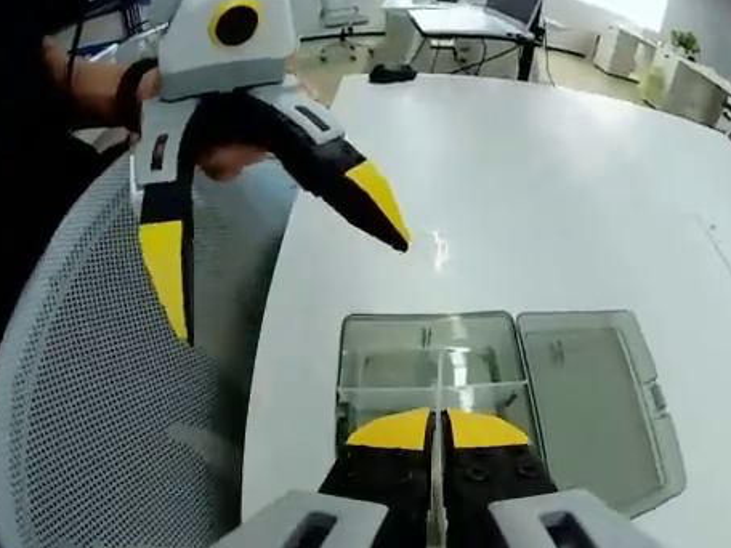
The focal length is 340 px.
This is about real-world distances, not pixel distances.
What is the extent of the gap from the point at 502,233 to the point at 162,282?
12.26 inches

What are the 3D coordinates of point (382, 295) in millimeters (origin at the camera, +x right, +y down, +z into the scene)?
(15, 19, 292)

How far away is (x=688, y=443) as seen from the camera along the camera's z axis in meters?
0.159

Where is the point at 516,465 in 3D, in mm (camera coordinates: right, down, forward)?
(35, 49, 69)

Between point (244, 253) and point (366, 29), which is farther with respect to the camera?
point (366, 29)

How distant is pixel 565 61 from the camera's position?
10.102 feet

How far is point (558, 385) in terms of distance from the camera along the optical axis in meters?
0.197

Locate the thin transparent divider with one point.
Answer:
(436, 350)

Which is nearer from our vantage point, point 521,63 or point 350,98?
point 350,98

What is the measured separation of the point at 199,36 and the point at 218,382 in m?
0.245

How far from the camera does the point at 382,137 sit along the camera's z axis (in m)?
0.463

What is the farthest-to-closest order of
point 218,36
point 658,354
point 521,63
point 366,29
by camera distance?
point 366,29 → point 521,63 → point 658,354 → point 218,36

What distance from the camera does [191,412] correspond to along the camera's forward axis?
0.224 m

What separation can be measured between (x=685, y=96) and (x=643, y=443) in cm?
420.3

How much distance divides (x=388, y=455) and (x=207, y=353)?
8.82 inches

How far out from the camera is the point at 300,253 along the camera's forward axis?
33.0 cm

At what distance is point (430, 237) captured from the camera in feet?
1.086

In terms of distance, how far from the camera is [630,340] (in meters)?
0.208
